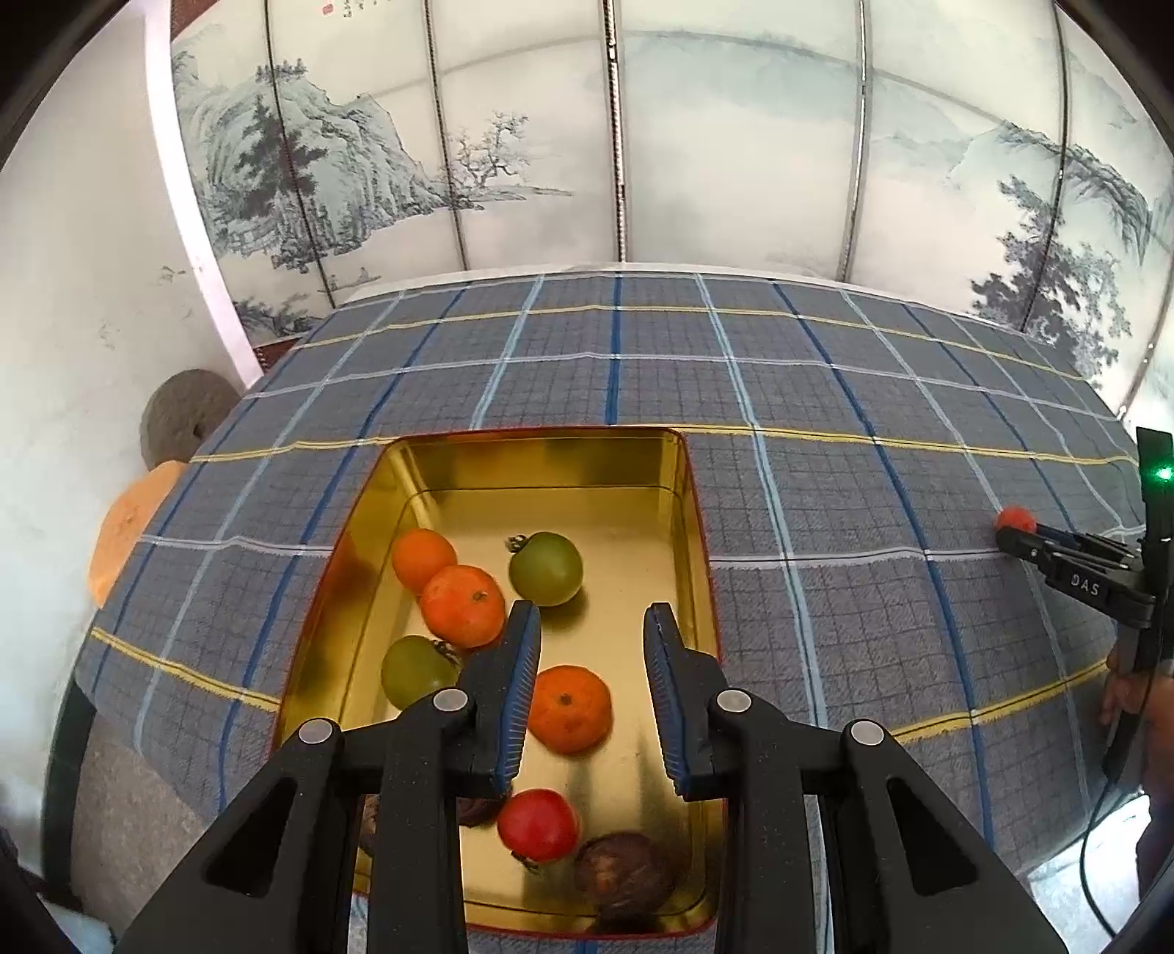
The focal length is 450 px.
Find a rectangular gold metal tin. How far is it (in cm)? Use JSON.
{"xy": [609, 488], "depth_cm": 27.8}
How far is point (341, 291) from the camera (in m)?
1.167
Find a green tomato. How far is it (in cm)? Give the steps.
Position in the image: (548, 564)
Opposite edges: (519, 549), (577, 592)
Size in pixels = √((577 - 519)² + (592 - 549)²) = 72 px
Real size ≈ 3.4 cm
Depth = focal length · real size / size in pixels = 450 · 3.4 / 72 = 21.2 cm
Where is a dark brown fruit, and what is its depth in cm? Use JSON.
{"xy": [625, 875], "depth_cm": 11.8}
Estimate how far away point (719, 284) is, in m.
0.513
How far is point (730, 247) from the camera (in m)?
0.812
